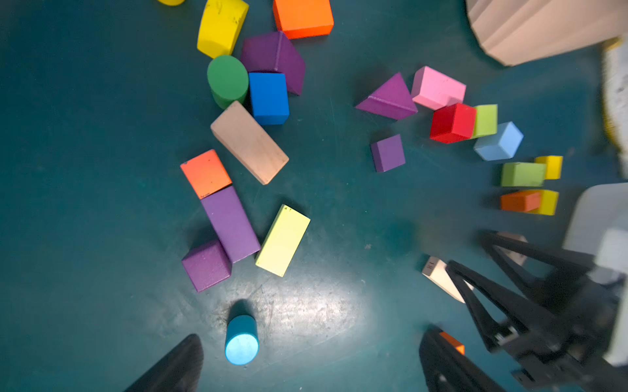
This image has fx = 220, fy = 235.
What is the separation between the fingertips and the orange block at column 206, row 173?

5.9 inches

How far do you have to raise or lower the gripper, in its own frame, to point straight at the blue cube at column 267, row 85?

up 3.7 inches

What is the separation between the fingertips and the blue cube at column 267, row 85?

6.7 inches

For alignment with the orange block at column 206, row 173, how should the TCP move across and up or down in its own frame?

left 3.4 inches and up 1.3 inches

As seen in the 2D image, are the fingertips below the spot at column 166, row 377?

no

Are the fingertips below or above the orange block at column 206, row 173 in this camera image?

below

